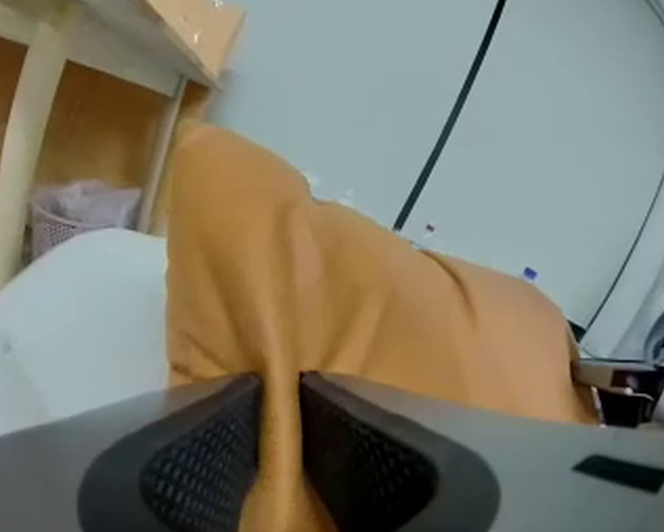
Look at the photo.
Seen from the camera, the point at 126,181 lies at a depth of 86.2cm.
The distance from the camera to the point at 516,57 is 119.6cm.
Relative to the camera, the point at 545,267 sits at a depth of 168.4cm.
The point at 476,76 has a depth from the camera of 120.4cm.
